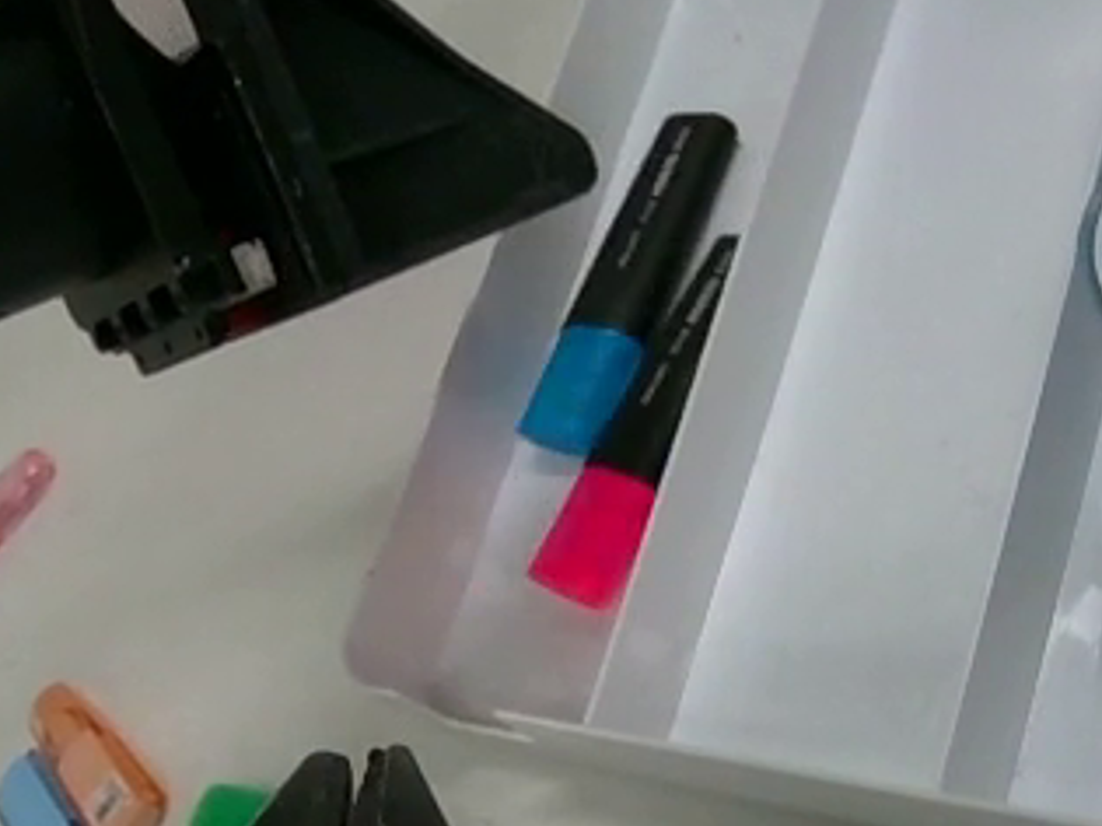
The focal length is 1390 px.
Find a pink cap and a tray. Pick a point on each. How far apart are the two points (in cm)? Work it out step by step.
Pink cap: pixel (585, 561), depth: about 34.4 cm
Tray: pixel (935, 607), depth: about 29.6 cm
Difference in the image plane: about 7.0 cm
Depth difference = 34.4 - 29.6 = 4.8 cm
Total distance = sqrt(difference in the image plane^2 + depth difference^2) = sqrt(7.0^2 + 4.8^2) = 8.5 cm
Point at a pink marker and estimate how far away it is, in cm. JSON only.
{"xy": [19, 491], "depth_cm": 56.3}
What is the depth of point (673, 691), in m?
0.326
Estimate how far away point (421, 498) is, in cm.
37.5
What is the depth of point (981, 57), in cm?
34.7
